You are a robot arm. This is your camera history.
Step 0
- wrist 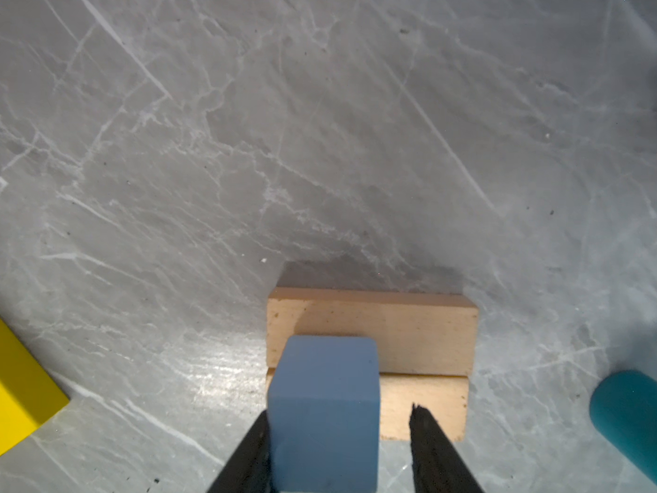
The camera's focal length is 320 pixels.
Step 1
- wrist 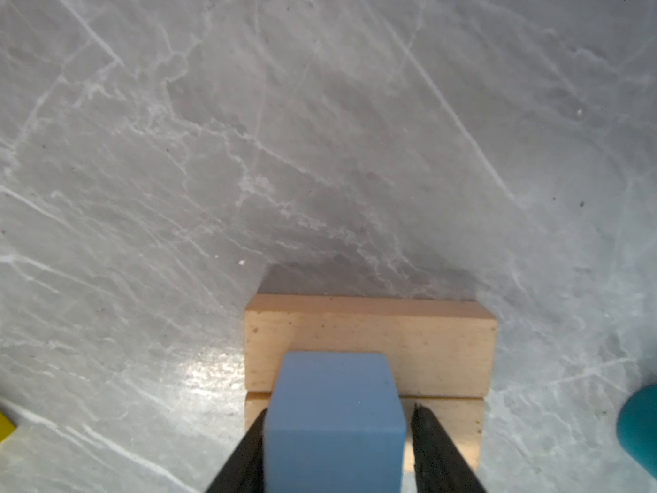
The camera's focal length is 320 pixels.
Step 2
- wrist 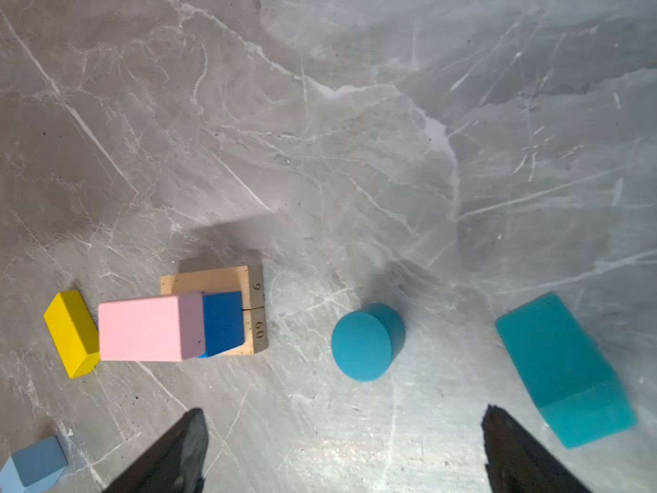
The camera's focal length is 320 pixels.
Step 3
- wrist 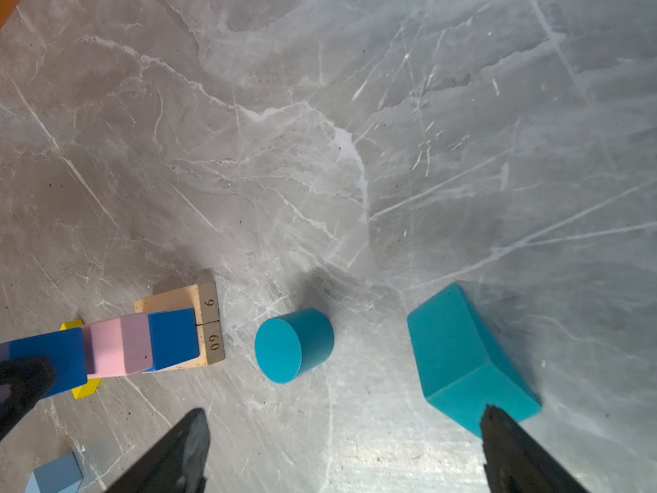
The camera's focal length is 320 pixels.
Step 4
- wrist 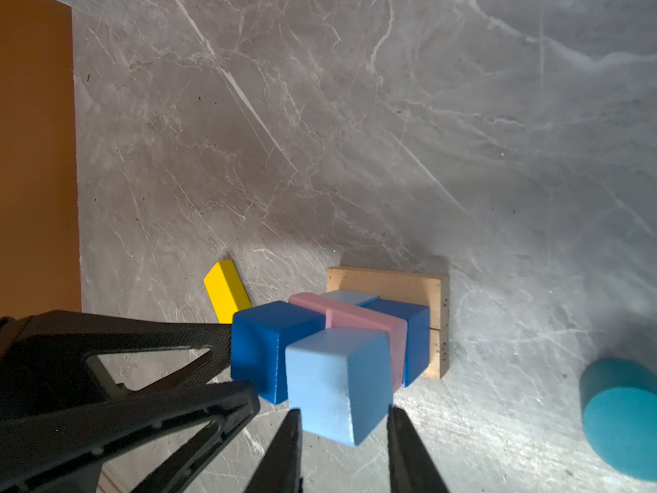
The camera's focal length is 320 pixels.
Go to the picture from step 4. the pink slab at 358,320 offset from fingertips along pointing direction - 4.7 centimetres.
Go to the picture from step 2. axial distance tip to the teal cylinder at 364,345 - 4.8 centimetres.
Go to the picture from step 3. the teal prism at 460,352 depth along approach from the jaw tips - 2.9 centimetres.
